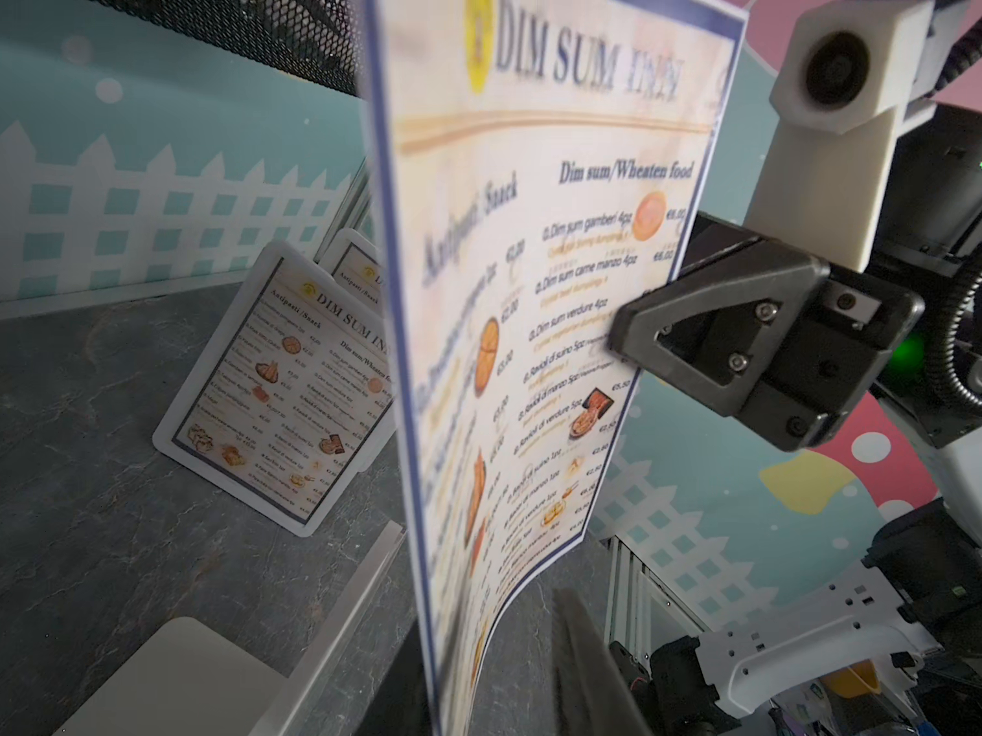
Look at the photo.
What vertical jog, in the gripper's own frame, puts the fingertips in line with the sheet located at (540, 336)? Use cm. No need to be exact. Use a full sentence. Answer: To line the gripper up with the sheet located at (540, 336) in its own frame, it must move 4 cm up.
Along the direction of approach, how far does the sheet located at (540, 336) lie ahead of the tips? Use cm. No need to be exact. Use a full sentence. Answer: The approach depth from the fingertips to the sheet located at (540, 336) is about 5 cm.
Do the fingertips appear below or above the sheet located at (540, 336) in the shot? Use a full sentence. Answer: The fingertips appear below the sheet located at (540, 336) in the shot.
